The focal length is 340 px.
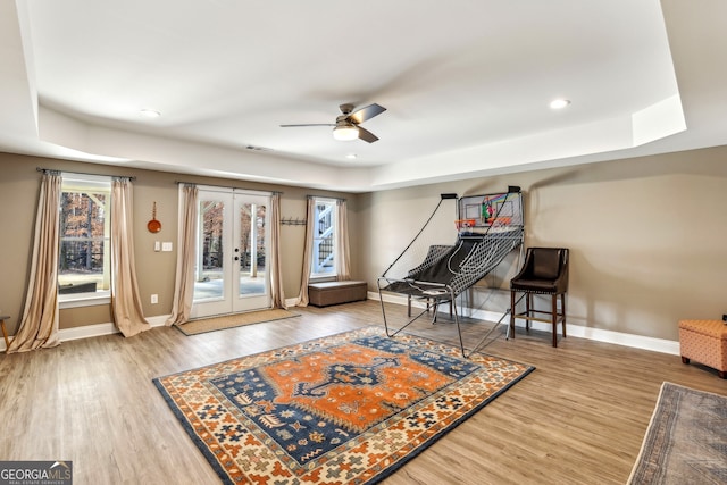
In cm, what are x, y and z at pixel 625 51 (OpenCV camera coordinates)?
(187, -136, 245)

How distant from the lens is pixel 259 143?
16.1 feet

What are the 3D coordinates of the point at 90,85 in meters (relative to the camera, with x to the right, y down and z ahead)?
(-2.41, -1.38, 3.02)

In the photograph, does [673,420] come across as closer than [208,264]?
Yes

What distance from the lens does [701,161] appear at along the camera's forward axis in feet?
12.5

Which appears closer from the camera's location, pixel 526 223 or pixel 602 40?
pixel 602 40

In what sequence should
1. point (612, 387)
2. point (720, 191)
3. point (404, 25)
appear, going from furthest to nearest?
point (720, 191) → point (612, 387) → point (404, 25)

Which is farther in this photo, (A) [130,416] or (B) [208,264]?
(B) [208,264]

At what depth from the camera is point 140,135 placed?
445 cm

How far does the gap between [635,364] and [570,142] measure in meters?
2.61

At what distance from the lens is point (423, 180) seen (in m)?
5.98

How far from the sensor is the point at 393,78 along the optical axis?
9.55 ft

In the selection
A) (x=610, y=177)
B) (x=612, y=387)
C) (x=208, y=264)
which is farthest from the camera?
(x=208, y=264)

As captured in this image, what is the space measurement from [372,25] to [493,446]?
2.81m

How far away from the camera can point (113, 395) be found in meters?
2.86

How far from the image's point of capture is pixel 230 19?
213cm

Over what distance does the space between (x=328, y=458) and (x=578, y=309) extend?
4.10 meters

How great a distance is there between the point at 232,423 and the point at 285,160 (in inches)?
174

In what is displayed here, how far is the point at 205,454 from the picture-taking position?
6.86 feet

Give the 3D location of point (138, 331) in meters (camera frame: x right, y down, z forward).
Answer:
(-3.14, 1.23, 4.76)

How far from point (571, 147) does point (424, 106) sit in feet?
6.79

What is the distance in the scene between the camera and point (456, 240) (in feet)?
19.6

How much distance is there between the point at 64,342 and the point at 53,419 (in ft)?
7.92
